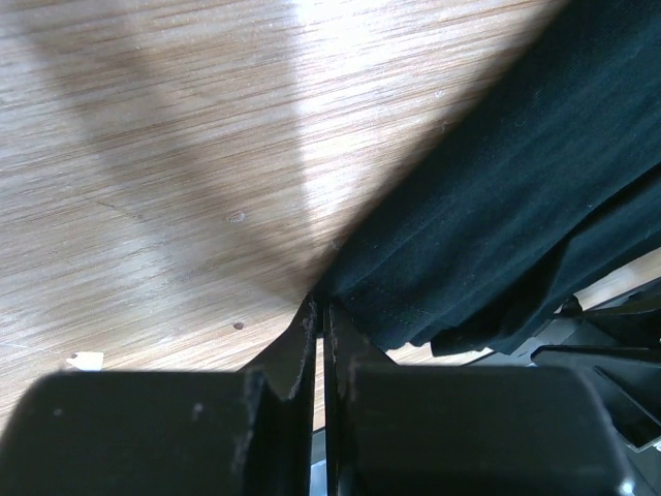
depth diff the spot at pixel 626,317 - the spot at pixel 629,28: 19.2cm.
camera-to-spot at pixel 18,145 distance: 6.7cm.
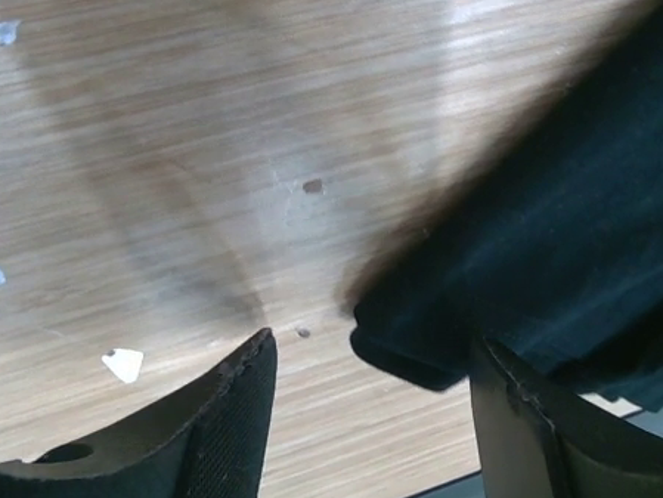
depth diff the spot at pixel 301,488 - the spot at pixel 234,328: 11.1cm.
camera-to-spot at pixel 358,108 distance: 11.1cm.
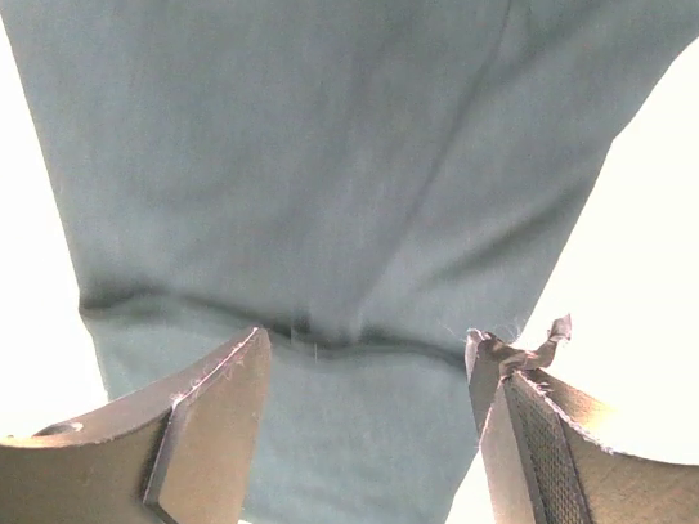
depth diff the spot at pixel 295,484 - the spot at pixel 375,34: 17.3cm.
camera-to-spot at pixel 541,326 distance: 26.1cm.
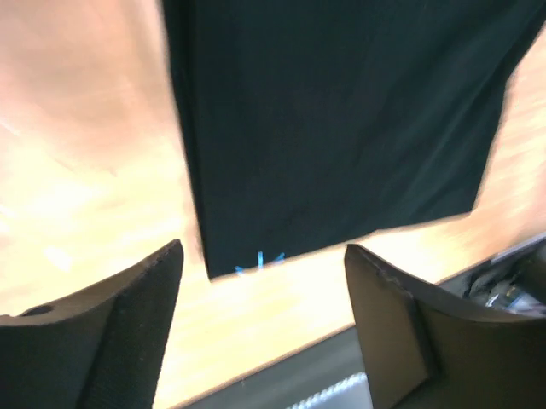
depth diff the spot at pixel 154,93 - the spot at pixel 376,286: 8.9cm.
camera-to-spot at pixel 281,348 distance: 36.8cm.
